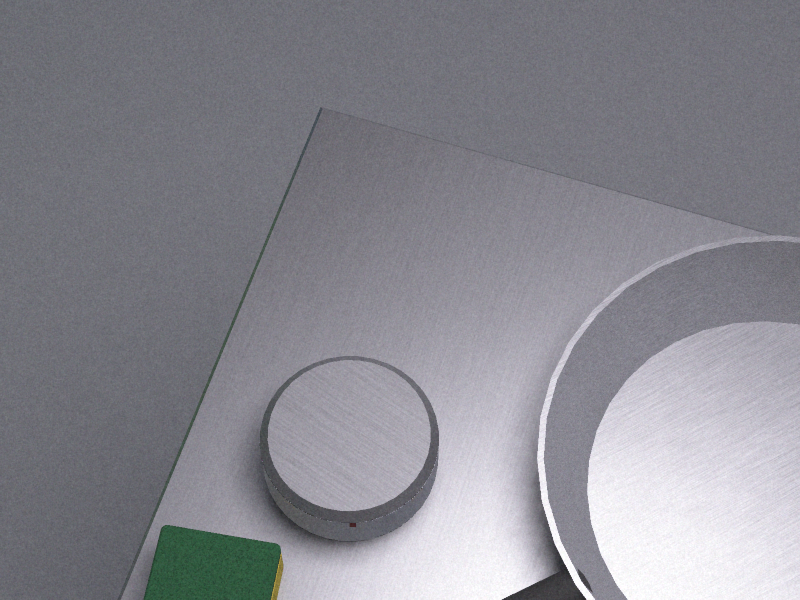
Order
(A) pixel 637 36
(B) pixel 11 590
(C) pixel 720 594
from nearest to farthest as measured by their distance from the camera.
1. (C) pixel 720 594
2. (B) pixel 11 590
3. (A) pixel 637 36

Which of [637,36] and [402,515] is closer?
[402,515]

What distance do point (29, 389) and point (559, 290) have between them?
0.768m

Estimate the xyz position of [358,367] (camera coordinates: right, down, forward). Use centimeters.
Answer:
(-2.0, 3.2, 88.1)

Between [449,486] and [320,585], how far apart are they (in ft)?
0.260

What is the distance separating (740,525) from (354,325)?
21.5 centimetres

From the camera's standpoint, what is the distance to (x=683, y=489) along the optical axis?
0.887 metres

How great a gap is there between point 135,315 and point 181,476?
0.742 metres

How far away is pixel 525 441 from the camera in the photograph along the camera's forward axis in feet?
2.959

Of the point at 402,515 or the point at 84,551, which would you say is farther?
the point at 84,551

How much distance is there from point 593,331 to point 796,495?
0.126 metres

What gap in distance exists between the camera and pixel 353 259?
3.108 feet

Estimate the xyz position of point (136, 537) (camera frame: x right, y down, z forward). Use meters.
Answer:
(-0.219, 0.198, 1.528)

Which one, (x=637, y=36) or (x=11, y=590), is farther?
(x=637, y=36)

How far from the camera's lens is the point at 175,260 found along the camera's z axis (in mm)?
1645

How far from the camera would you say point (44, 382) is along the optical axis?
5.220ft

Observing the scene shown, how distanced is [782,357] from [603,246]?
108 mm

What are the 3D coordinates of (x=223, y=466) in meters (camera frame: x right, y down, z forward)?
(-0.086, 0.081, 0.896)

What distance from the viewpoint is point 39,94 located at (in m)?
1.724

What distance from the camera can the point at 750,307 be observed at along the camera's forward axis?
922 mm

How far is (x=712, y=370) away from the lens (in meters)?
0.915

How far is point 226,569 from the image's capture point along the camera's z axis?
0.842m

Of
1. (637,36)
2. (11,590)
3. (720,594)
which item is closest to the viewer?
(720,594)
